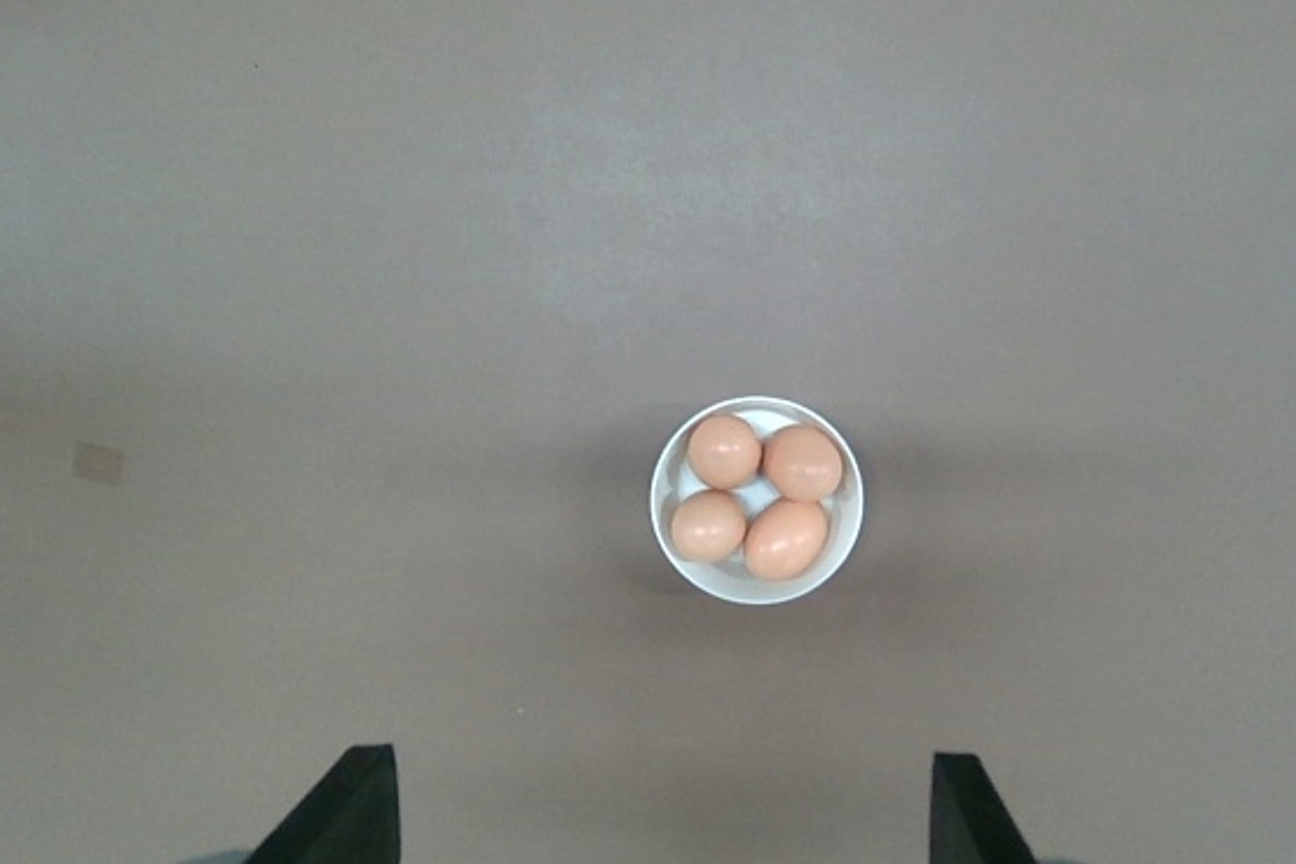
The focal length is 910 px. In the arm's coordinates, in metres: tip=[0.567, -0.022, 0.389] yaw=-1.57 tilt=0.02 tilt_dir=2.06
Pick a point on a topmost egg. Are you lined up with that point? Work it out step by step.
Topmost egg: at (722, 450)
Going straight down, the gripper lands at: (718, 471)
Error right in the picture ≈ 0.002 m
Error up in the picture ≈ 0.012 m
Picture right, in the arm's axes = (cos(yaw), sin(yaw)) = (cos(-1.57), sin(-1.57)) = (0.001, -1.000)
Picture up, in the arm's axes = (-sin(yaw), cos(yaw)) = (1.000, 0.001)
Move = error right × picture right + error up × picture up = 0.002 × (0.001, -1.000) + 0.012 × (1.000, 0.001) = (0.012, -0.002) m
New position = tip + move = (0.567, -0.022) + (0.012, -0.002) = (0.579, -0.024) m
Length of the move = √(0.012² + (-0.002)²) = 0.012 m
Lined up (within 0.02 m)? 0.012 < 0.02, so yes
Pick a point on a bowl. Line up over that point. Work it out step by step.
Bowl: at (722, 579)
Going straight down, the gripper lands at: (718, 471)
Error right in the picture ≈ 0.001 m
Error up in the picture ≈ -0.066 m
Picture right, in the arm's axes = (cos(yaw), sin(yaw)) = (cos(-1.57), sin(-1.57)) = (0.001, -1.000)
Picture up, in the arm's axes = (-sin(yaw), cos(yaw)) = (1.000, 0.001)
Move = error right × picture right + error up × picture up = 0.001 × (0.001, -1.000) + (-0.066) × (1.000, 0.001) = (-0.066, -0.001) m
New position = tip + move = (0.567, -0.022) + (-0.066, -0.001) = (0.501, -0.023) m
Length of the move = √((-0.066)² + (-0.001)²) = 0.066 m
Lined up before the move (within 0.02 m)? 0.066 ≥ 0.02, so no
